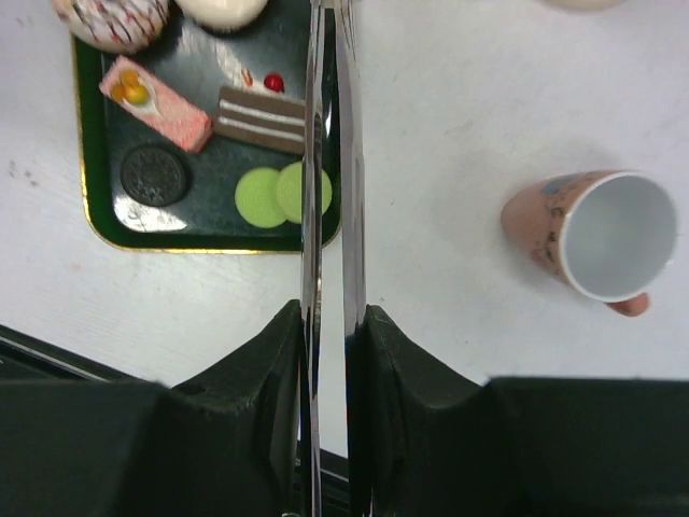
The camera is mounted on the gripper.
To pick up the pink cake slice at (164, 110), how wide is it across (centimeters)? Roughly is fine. roughly 3 cm
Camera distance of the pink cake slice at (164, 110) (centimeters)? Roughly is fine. roughly 27 cm
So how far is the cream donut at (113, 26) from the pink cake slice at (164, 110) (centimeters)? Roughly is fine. roughly 5 cm
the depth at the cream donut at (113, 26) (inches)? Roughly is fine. roughly 10 in
